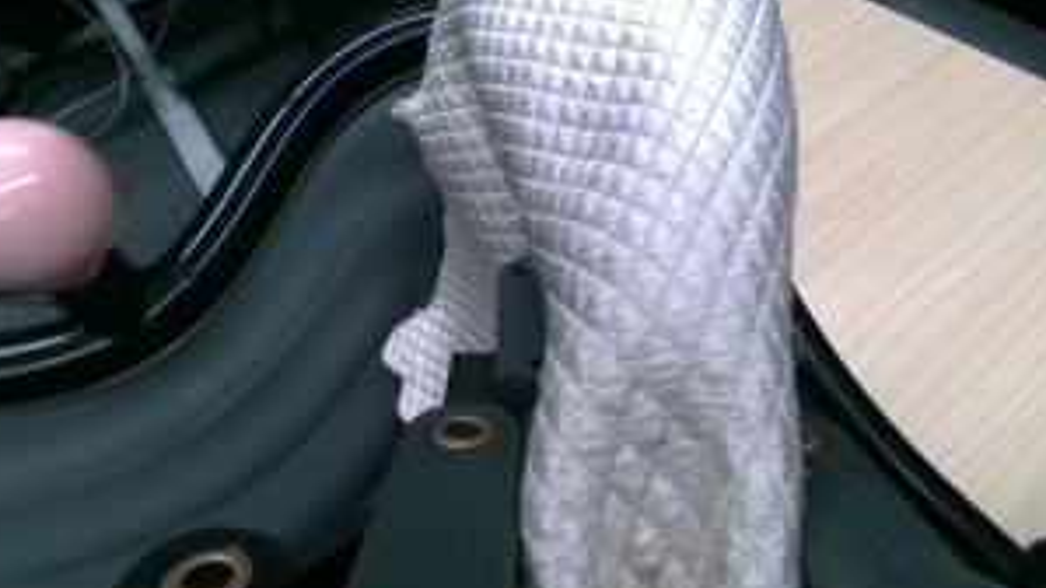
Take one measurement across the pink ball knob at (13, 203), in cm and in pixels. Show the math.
Actual span ≈ 3.1 cm
Edges: (13, 117), (13, 288)
Apparent span = 288 - 117 = 171 px
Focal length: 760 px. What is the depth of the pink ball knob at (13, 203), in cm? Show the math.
Distance from the camera = focal length · actual span / apparent span = 760 · 3.1 / 171 = 13.8 cm
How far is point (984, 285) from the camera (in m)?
0.39
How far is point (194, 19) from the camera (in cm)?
183.2
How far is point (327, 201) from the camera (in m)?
0.19
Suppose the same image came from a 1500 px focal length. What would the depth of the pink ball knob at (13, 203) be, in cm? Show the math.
Distance from the camera = focal length · actual span / apparent span = 1500 · 3.1 / 171 = 27.2 cm
